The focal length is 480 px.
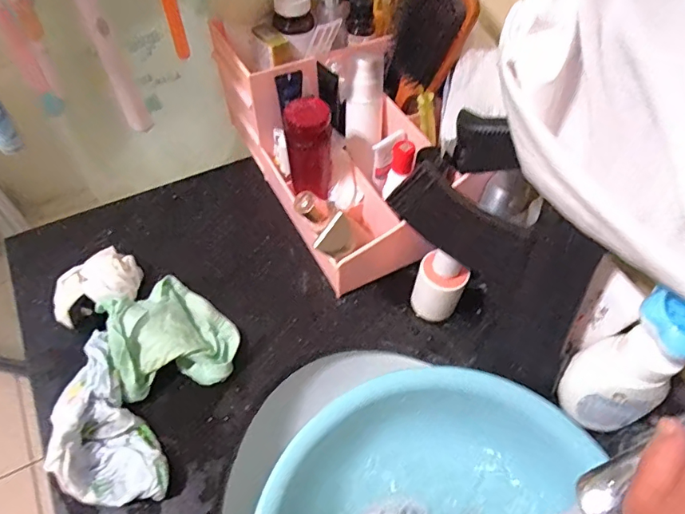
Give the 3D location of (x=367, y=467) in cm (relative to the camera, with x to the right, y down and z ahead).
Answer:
(2.7, 22.9, 52.4)

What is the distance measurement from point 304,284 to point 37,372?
0.949ft

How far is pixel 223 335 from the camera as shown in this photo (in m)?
0.511

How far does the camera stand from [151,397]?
1.572ft

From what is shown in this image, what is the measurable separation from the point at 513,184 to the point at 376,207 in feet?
0.528

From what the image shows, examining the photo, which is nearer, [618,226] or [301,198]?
[618,226]

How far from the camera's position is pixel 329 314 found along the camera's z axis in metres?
0.547

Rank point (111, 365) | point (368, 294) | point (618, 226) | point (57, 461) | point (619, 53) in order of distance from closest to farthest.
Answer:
point (619, 53) → point (618, 226) → point (57, 461) → point (111, 365) → point (368, 294)

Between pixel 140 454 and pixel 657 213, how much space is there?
18.02 inches

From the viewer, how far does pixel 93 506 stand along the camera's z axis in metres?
0.420

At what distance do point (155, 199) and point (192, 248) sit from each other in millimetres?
91

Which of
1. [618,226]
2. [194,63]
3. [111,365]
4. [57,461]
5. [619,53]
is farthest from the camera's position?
[194,63]

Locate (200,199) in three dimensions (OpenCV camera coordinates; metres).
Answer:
(-0.187, -0.077, 0.637)

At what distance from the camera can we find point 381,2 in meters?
0.565

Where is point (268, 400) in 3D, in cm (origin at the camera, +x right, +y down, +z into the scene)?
(-7.6, 14.8, 49.6)

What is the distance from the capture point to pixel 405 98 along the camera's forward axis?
1.862ft

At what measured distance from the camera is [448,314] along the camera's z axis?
1.755 feet

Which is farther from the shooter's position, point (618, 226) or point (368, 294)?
point (368, 294)

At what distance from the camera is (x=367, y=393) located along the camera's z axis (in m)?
0.471

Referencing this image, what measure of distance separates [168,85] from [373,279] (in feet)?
4.086

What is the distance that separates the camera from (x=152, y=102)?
1.555 m

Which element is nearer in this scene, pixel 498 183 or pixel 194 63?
pixel 498 183

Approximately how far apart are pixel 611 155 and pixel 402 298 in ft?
0.936
